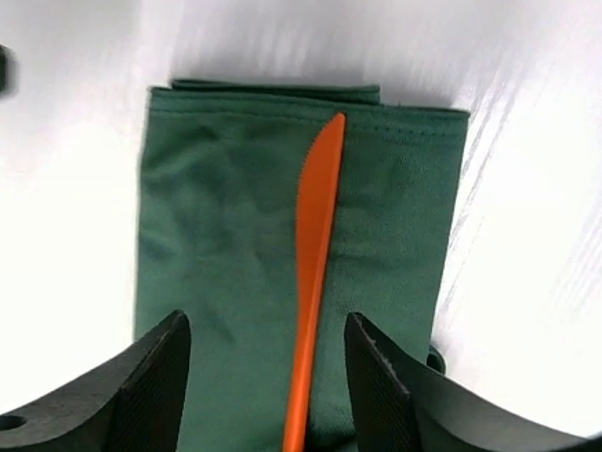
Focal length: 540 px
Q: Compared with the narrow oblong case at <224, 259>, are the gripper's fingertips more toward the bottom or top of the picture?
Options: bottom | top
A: bottom
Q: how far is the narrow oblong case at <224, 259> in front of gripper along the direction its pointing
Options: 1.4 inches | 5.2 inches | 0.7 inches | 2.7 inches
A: 1.4 inches
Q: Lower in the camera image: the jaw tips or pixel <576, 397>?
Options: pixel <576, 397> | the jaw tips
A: pixel <576, 397>
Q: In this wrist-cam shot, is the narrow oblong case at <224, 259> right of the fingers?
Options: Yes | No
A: No
